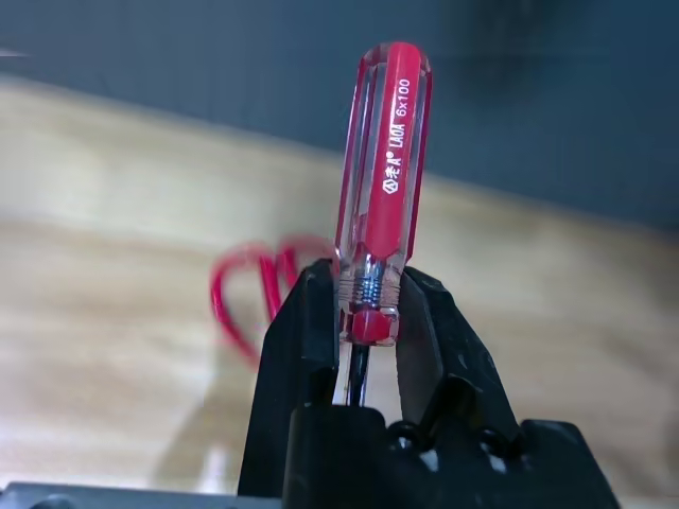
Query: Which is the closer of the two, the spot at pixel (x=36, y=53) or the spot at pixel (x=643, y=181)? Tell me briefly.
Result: Closer: the spot at pixel (x=36, y=53)
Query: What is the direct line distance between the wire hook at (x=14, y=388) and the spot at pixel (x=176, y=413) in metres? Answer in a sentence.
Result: I can't answer that: there isn't a wire hook in the photo.
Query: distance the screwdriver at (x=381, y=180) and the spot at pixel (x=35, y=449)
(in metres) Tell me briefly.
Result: Approximately 0.226 meters.
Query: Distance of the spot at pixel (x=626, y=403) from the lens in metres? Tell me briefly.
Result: 0.294 meters.
